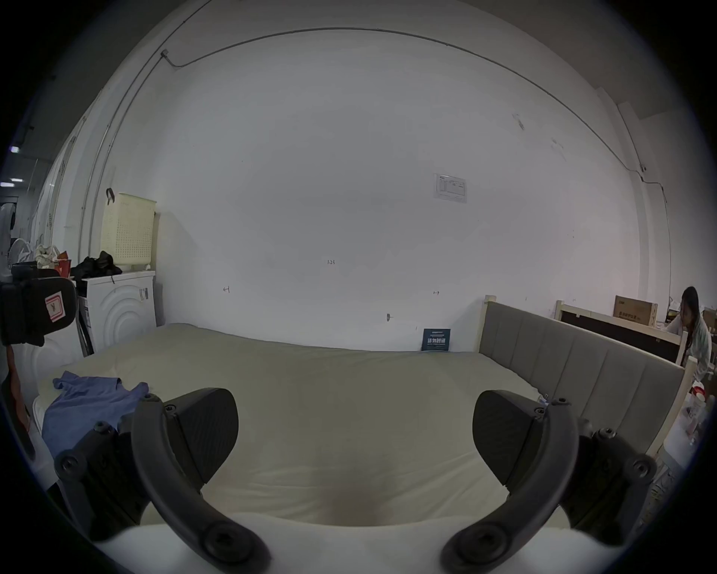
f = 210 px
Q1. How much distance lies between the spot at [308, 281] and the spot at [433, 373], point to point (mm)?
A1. about 793 mm

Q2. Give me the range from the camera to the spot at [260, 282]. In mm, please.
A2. about 1137 mm

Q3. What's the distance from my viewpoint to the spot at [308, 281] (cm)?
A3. about 114.5 cm

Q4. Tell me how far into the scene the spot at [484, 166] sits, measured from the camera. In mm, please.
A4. about 1101 mm

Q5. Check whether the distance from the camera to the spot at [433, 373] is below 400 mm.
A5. no

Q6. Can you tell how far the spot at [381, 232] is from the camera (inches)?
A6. about 44.6 in

